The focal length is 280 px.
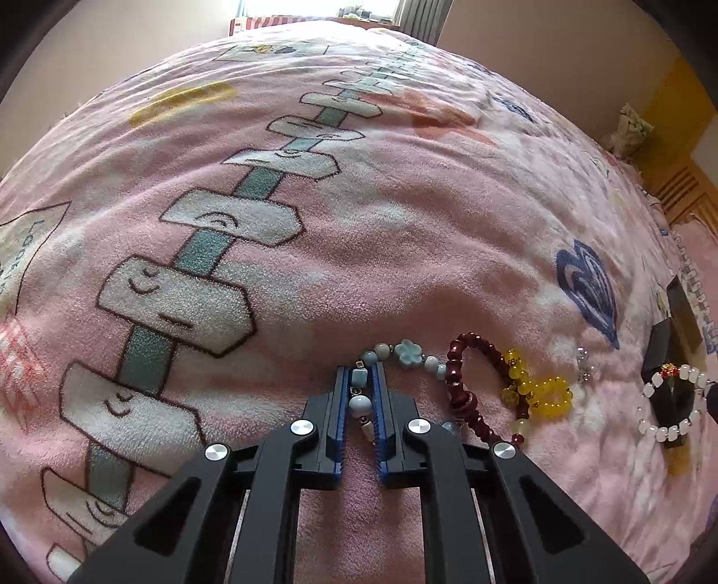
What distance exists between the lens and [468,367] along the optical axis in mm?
137

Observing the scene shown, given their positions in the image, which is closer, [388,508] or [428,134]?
[388,508]

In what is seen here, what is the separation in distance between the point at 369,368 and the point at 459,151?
226mm

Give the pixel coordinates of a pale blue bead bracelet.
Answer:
(405, 352)

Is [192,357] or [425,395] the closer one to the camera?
[192,357]

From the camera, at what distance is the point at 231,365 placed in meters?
0.104

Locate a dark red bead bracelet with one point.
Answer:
[466, 382]

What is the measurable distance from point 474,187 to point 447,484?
217mm

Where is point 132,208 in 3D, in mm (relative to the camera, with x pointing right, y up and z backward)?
(-143, 64, -123)

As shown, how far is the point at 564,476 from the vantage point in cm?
11.4

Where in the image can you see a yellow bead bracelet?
(545, 391)

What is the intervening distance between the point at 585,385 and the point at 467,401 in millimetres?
129

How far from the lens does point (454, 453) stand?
0.063m

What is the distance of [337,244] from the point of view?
0.143 metres

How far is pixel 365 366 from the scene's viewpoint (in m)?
0.122

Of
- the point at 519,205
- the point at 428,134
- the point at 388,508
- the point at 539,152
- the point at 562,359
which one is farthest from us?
the point at 539,152

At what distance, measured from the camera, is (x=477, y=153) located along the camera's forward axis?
230 millimetres

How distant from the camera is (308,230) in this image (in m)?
0.143

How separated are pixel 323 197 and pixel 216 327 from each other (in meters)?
0.099

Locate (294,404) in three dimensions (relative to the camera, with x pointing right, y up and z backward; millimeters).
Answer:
(-26, -39, -106)
